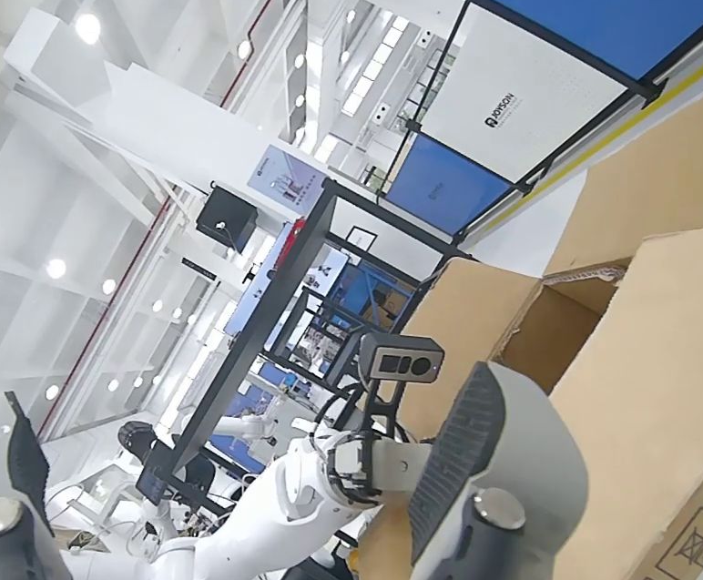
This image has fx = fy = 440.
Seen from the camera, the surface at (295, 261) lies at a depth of 103 centimetres.
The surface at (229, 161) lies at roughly 398 centimetres from the camera.
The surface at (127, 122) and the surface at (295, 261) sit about 368 centimetres from each other.
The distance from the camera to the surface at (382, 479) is 32 centimetres.
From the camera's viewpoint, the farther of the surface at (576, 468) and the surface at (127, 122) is the surface at (127, 122).
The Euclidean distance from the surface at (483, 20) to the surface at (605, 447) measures 302 centimetres.
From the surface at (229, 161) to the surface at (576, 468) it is 422 centimetres.
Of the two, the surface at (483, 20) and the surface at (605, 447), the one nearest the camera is the surface at (605, 447).
